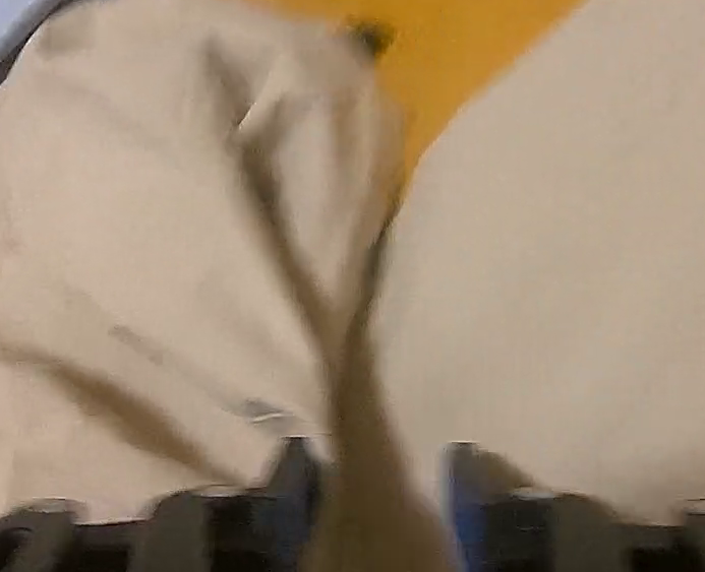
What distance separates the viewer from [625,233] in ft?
0.698

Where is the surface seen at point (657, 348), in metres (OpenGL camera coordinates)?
(0.081, -0.017, -0.192)

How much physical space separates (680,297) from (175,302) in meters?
0.135

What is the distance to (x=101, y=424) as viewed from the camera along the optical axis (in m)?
0.184

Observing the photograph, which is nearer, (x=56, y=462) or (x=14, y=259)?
(x=56, y=462)

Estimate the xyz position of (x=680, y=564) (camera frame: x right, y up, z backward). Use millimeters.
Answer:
(39, -33, -81)

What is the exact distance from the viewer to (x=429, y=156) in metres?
0.250

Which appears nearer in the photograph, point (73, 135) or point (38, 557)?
point (38, 557)

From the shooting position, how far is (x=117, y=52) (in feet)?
0.786

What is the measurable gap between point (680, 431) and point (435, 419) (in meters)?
0.063

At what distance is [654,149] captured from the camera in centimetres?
22.1

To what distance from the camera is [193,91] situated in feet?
0.714

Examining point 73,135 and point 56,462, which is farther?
point 73,135

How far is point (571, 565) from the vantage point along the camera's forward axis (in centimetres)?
7.9

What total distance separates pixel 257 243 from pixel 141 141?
0.184 ft

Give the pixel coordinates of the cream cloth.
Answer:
[371, 411]

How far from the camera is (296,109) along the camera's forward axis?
0.213 meters

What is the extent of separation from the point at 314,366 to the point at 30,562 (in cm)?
10.4
